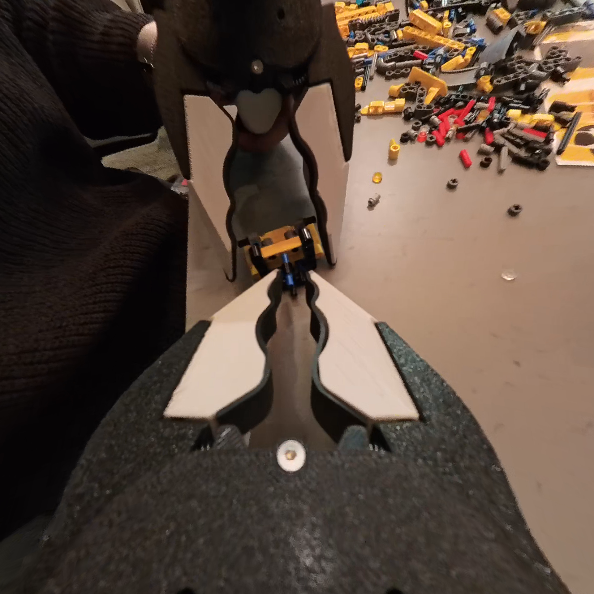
Q1. Which is nearest the camera out of point (462, 67) and point (545, 445)?
A1. point (545, 445)

Q2. I'm trying to figure out how much farther back point (423, 28) is than point (6, 359). Any idea? Roughly is fine.
A2. 0.14 m

Q3. How far apart are point (488, 228) and point (423, 28) in real space, point to point? Roughly is fine.
A3. 0.25 m

Q4. Is it more than 0.1 m from the camera to point (258, 279)? Return a boolean.
A4. true

Q5. What's the as-the-crow-flies distance from point (6, 359) to point (545, 445)? Roughly is fine.
A5. 0.27 m

Q6. How far away from the viewer does point (30, 228) sit? Roughly is fine.
A6. 0.16 m

